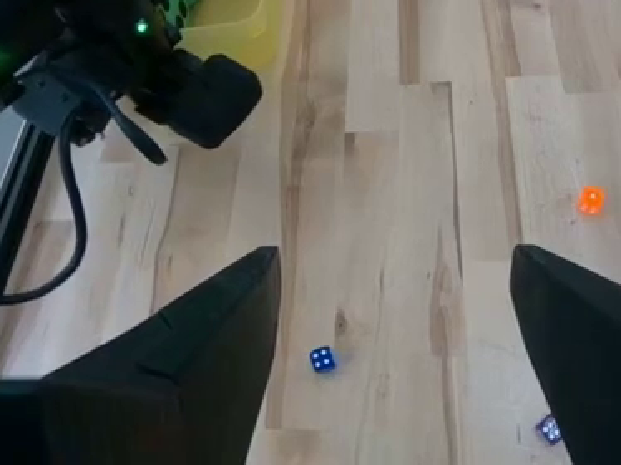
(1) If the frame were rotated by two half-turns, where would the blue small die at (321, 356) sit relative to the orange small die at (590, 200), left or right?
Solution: left
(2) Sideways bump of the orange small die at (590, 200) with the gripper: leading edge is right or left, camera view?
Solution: right
